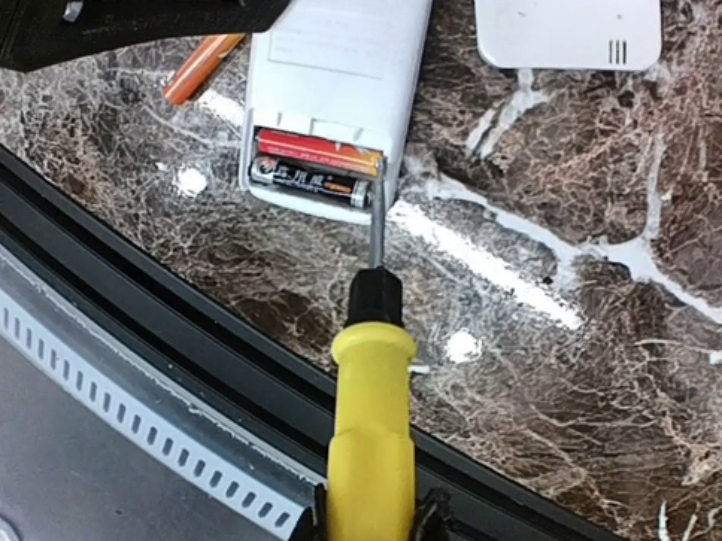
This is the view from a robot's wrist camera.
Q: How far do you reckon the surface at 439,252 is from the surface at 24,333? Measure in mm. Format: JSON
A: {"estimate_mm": 251}
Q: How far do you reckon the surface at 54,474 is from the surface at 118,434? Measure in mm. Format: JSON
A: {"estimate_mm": 121}
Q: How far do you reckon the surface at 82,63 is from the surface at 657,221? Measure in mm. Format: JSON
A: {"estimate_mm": 235}
